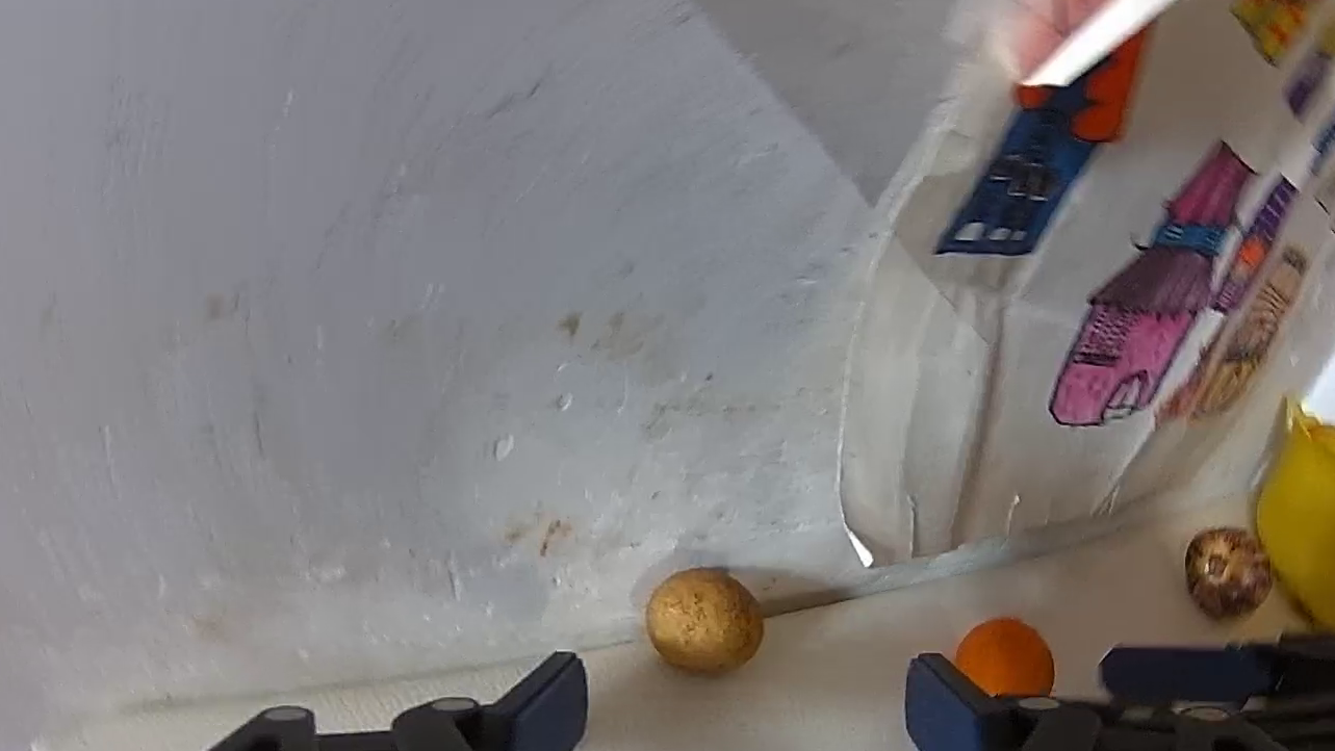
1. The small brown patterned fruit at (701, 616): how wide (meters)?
I'd estimate 0.029 m.
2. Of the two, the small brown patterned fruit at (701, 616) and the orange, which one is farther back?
Probably the orange.
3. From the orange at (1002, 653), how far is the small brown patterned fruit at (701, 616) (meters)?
Best guess: 0.099 m.
